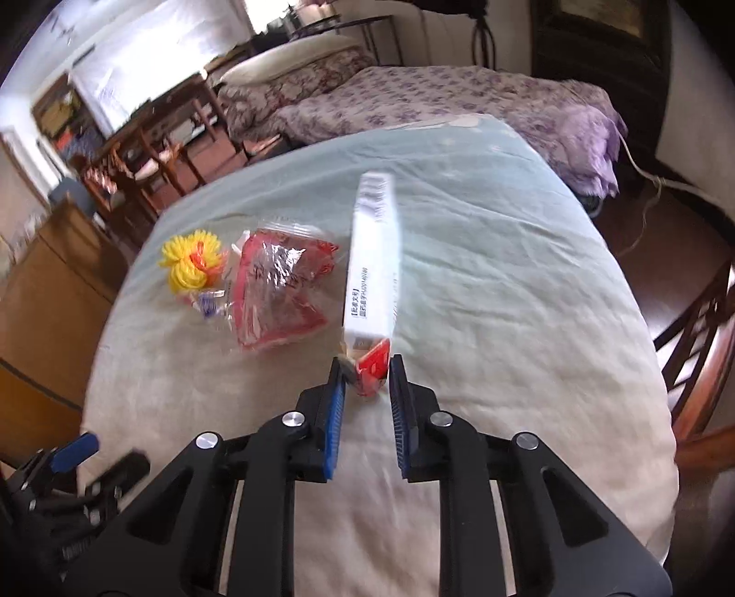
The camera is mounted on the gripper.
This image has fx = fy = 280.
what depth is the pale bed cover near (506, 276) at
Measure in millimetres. 139
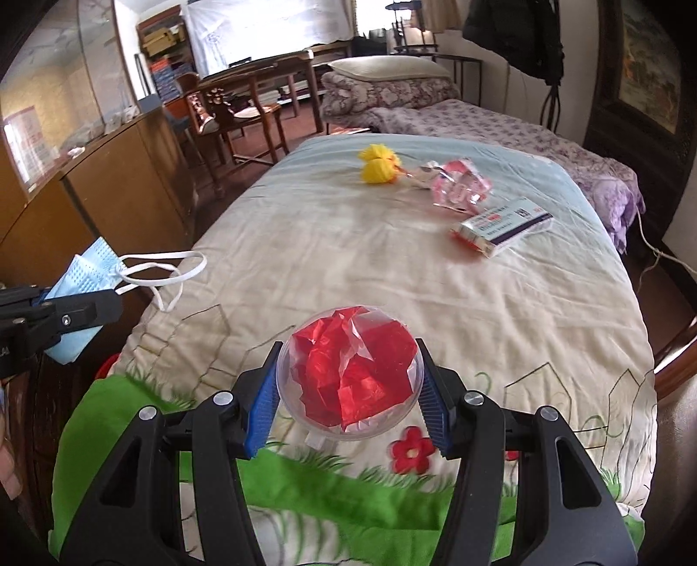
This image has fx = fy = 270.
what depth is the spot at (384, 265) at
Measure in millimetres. 213
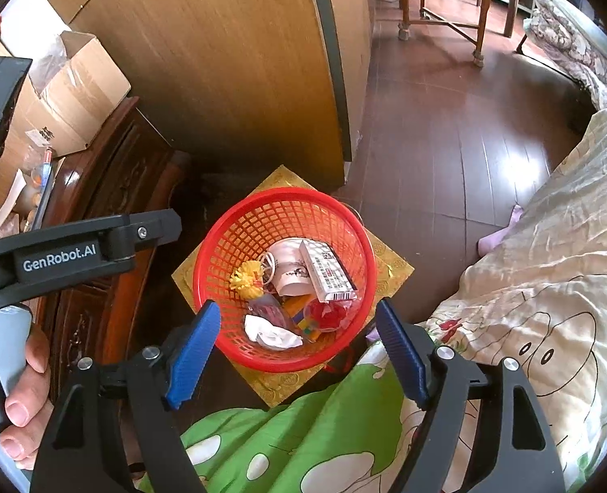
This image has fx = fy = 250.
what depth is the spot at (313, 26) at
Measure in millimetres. 256
